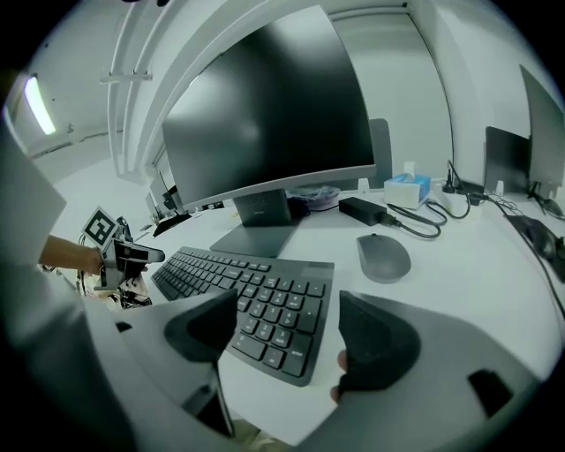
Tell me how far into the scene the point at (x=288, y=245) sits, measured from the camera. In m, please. Its depth is about 0.270 m.
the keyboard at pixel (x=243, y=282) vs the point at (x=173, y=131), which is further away The point at (x=173, y=131), I'd say.
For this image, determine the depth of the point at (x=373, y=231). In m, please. Approximately 0.236 m.
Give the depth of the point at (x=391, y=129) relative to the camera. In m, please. I'd estimate 0.318 m.
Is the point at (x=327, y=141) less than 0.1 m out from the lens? no
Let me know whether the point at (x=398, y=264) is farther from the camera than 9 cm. yes
